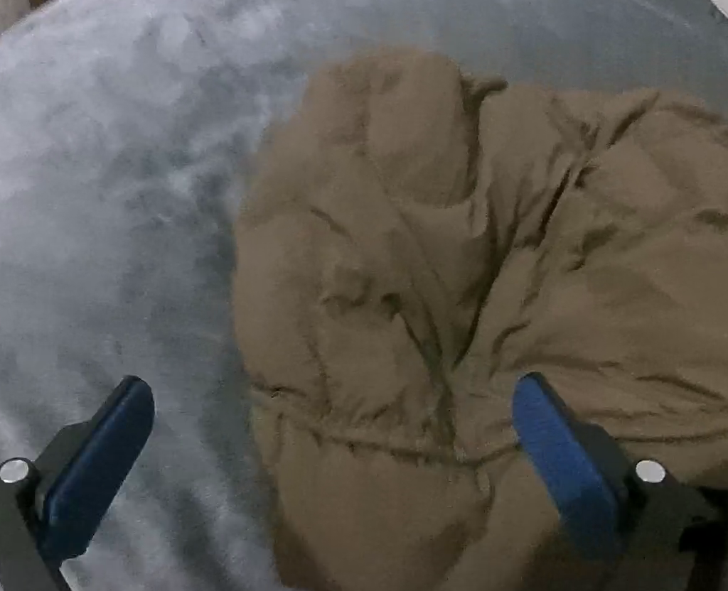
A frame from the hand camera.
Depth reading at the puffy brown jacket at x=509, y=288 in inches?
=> 5.8 in.
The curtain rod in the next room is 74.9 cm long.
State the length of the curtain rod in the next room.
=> The curtain rod is 74.9 cm long.
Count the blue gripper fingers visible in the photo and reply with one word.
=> Two
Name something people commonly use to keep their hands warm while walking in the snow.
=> People commonly wear mittens to keep their hands warm in the snow.
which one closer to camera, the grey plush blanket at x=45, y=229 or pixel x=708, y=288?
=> Pixel x=708, y=288.
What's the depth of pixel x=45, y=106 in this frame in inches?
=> 13.2 in.
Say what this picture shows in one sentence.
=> A crumpled brown padded garment lies on a soft grey surface, with a gripper's two fingers reaching in from below.
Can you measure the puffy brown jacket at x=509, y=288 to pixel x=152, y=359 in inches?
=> 6.6 in.
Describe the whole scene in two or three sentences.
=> A wrinkled brown padded item, which looks like a jacket, is spread over the middle and right of the view. It rests on a soft, shiny grey fabric that shows on the left and along the top. Two dark gripper fingers with blue pads come in at the lower left and lower right.
